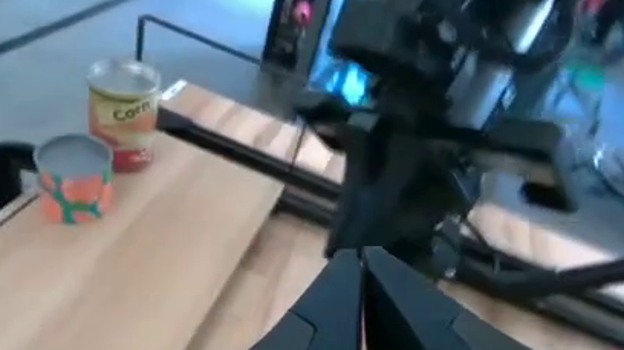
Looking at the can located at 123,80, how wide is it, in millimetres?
approx. 62mm
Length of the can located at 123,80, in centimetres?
approx. 11.2cm
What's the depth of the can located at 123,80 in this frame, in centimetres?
approx. 46.9cm
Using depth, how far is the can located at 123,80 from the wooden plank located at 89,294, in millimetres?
approx. 201mm
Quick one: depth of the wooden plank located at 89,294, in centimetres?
approx. 39.9cm
